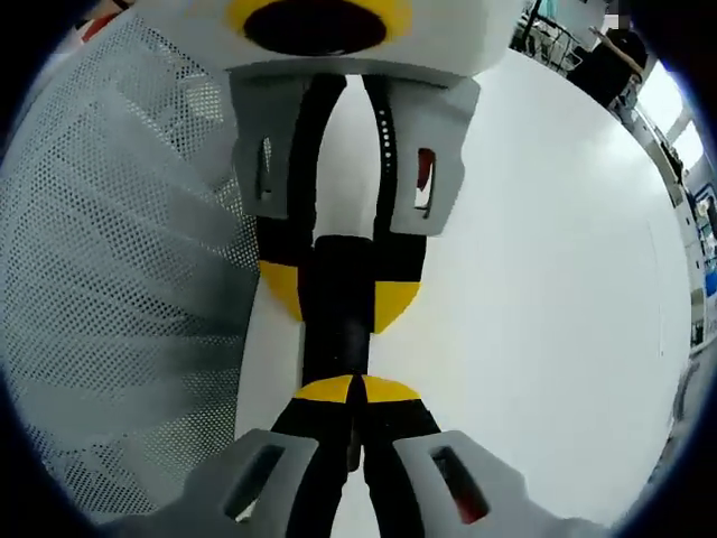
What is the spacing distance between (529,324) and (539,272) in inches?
1.67

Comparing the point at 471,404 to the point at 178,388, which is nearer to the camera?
the point at 471,404

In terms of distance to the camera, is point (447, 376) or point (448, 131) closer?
point (448, 131)

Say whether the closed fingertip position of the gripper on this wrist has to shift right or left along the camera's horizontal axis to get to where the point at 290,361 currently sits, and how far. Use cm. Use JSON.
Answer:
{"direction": "left", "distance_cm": 5.3}

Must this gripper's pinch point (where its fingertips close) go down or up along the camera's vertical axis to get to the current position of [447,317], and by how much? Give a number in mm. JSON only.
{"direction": "up", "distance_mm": 24}

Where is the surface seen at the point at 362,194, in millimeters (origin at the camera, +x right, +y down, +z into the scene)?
(4, -53, 164)

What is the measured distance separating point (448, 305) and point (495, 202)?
0.096 m

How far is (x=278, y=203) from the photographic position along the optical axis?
8.9 centimetres

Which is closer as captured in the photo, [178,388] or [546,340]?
[546,340]

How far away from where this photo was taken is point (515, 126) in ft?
0.622

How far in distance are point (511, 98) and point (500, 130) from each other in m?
0.111

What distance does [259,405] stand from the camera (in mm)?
129

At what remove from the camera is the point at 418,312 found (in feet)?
0.466

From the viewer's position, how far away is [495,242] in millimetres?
152

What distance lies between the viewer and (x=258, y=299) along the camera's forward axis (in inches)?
5.80

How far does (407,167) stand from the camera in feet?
0.252

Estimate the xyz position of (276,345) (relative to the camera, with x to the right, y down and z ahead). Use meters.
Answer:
(-0.052, 0.050, 0.140)

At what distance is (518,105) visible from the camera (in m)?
0.203

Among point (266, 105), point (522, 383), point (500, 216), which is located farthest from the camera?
point (500, 216)

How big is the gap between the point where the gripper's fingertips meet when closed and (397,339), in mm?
21

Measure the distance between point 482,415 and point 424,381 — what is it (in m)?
0.054

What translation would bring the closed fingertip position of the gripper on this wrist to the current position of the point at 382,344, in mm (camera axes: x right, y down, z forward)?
(5, -9, 10)

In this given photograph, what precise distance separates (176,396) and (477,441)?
0.274m

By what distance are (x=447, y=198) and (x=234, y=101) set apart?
0.090 meters

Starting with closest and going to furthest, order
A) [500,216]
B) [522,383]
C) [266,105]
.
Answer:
1. [266,105]
2. [522,383]
3. [500,216]

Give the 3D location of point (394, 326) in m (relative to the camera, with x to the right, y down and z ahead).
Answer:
(0.023, 0.036, 0.140)

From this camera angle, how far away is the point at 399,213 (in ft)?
0.284
